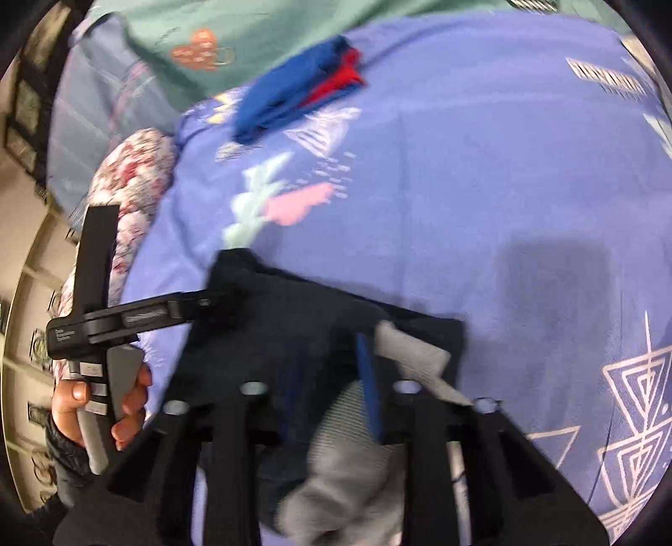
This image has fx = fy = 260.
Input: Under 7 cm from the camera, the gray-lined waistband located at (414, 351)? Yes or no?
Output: no
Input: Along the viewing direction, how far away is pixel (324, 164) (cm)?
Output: 27.2 cm
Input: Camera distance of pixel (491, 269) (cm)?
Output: 14.4 cm
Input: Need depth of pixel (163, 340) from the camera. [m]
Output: 0.307 m
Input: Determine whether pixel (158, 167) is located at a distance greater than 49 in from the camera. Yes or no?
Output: no
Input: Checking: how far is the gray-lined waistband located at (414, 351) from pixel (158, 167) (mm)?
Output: 718 mm
